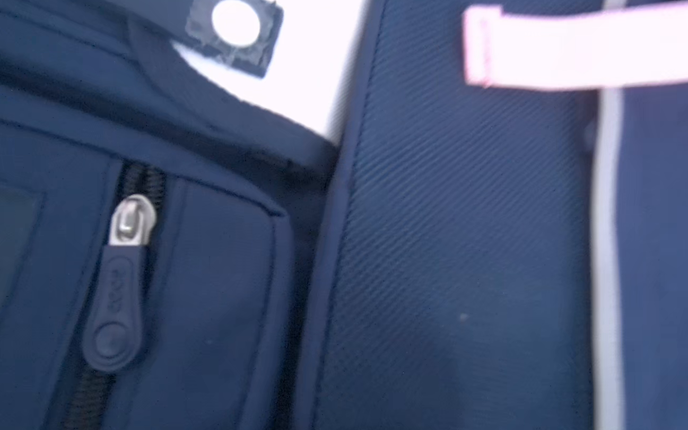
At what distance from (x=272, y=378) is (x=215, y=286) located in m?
0.029

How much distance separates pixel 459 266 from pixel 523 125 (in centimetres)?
5.6

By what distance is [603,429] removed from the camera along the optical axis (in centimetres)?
11.5

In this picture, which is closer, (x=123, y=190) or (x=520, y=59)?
(x=123, y=190)

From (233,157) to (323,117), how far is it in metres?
0.030

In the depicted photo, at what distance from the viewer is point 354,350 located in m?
0.095

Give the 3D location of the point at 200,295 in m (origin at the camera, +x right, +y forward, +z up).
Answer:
(-0.039, 0.102, -0.021)

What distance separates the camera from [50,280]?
9.4 centimetres

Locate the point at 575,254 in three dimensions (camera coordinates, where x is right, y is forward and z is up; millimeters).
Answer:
(82, 119, -13)

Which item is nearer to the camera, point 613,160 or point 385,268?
point 385,268

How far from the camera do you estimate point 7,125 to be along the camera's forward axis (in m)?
0.098

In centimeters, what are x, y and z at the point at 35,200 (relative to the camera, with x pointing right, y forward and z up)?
(-7.8, 9.7, 0.3)

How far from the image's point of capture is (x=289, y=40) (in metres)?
0.115

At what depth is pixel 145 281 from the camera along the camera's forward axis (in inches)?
3.89

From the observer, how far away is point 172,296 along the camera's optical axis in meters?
0.099

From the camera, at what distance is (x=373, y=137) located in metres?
0.110

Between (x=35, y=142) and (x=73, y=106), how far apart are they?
0.013 metres

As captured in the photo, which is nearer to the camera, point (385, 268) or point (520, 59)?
point (385, 268)

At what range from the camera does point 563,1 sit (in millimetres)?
141

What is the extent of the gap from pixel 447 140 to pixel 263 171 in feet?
0.199
